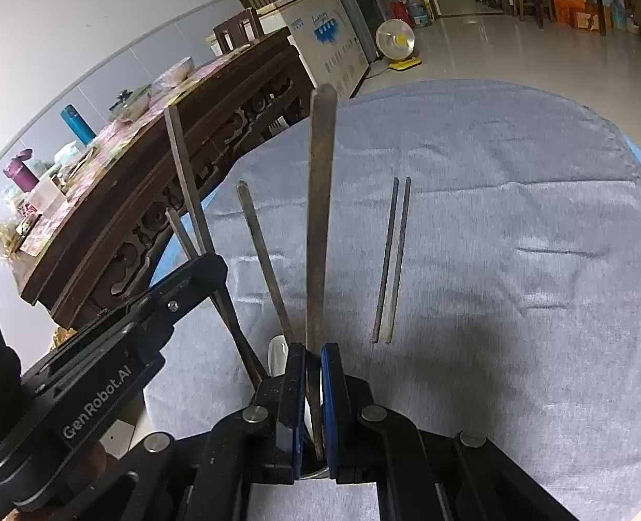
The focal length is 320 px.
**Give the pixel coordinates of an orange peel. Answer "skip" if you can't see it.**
skip

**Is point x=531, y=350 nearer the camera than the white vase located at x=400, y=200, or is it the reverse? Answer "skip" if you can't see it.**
skip

**depth from camera for point x=461, y=28**
109.5 in

